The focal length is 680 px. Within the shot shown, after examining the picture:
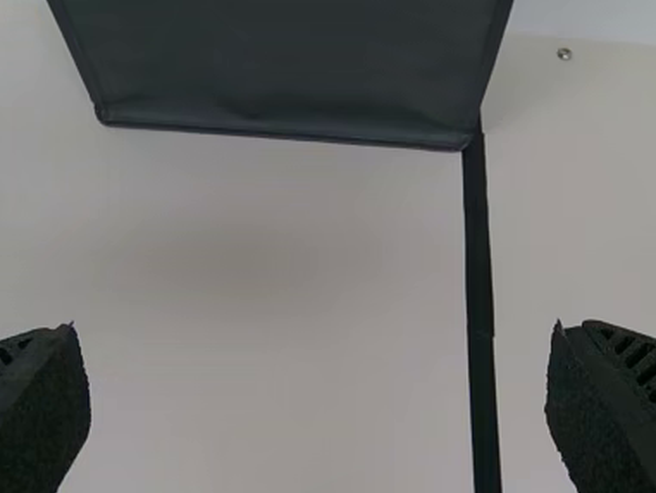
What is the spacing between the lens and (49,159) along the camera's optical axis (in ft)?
1.748

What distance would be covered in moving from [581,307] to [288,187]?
235 millimetres

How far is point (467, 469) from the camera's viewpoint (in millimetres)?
421

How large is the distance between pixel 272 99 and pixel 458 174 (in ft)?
0.505

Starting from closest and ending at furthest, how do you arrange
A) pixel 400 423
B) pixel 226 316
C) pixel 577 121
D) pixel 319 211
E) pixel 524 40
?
pixel 400 423 < pixel 226 316 < pixel 319 211 < pixel 577 121 < pixel 524 40

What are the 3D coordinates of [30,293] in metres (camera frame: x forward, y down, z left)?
(0.477, 0.033, 0.206)

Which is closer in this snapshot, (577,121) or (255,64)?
(255,64)

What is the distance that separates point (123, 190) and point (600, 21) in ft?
1.406

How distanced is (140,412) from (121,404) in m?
0.014

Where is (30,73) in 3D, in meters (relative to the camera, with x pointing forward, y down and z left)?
(0.574, -0.140, 0.242)

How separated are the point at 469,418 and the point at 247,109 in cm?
28.2

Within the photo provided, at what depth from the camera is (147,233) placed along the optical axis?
1.647ft

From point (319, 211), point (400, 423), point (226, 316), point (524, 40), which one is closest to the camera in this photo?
point (400, 423)

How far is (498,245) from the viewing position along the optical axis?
502 millimetres

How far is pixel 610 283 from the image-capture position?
0.488m

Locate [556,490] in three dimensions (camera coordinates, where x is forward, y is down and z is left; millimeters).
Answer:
(414, 156, -147)

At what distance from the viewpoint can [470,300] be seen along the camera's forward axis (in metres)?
0.480

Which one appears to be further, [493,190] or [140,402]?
[493,190]

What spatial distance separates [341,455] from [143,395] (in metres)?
0.135

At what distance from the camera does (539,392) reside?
44.7 centimetres

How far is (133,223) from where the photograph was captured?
0.507m

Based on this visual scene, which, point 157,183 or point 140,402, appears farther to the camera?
point 157,183

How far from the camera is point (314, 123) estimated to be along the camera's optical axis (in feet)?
1.752
